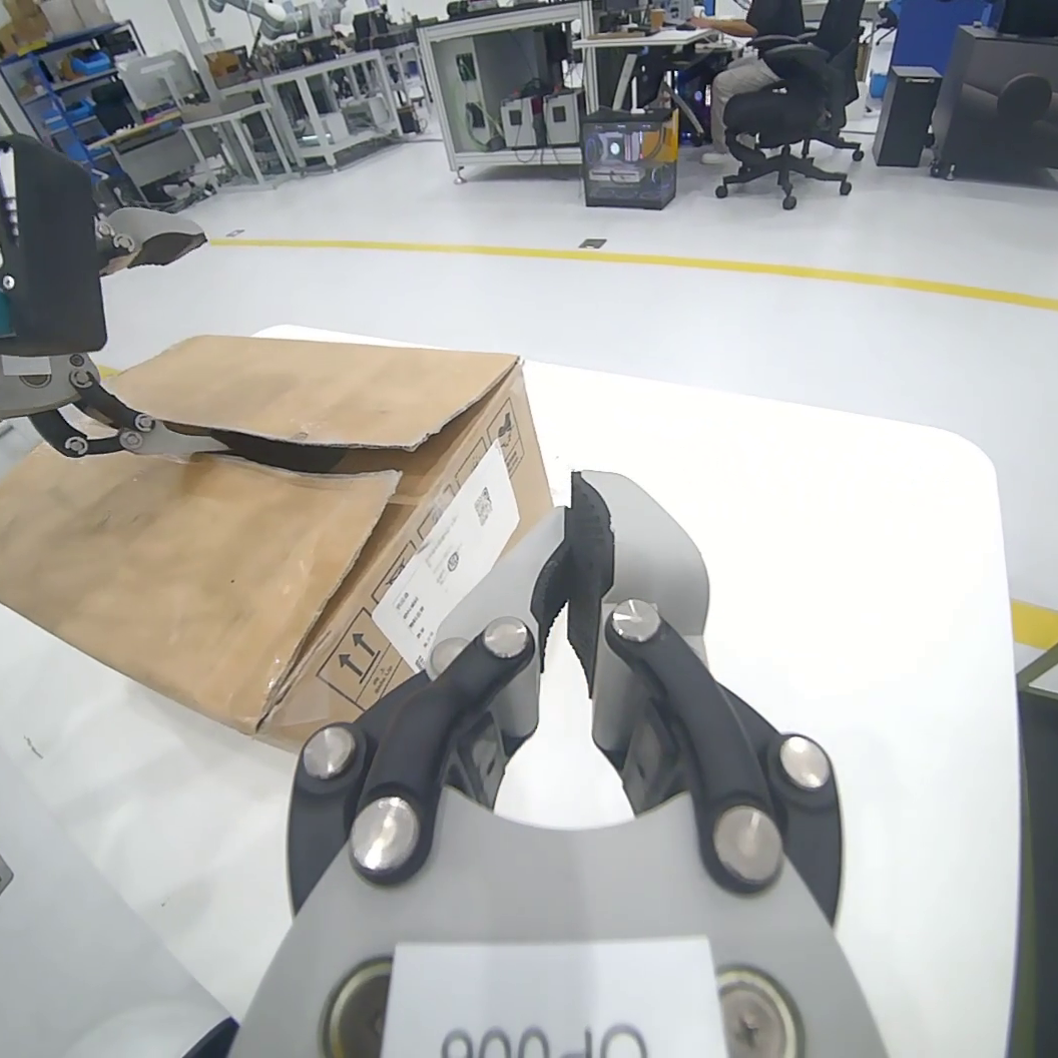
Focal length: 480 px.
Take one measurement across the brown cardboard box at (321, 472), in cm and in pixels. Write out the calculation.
True size ≈ 22.6 cm
Endpoints: (108, 664), (456, 352)
Apparent size = sqrt((456 - 108)^2 + (664 - 352)^2) = 467 px
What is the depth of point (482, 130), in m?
3.04
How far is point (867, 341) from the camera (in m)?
1.56
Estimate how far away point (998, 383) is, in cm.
135.9
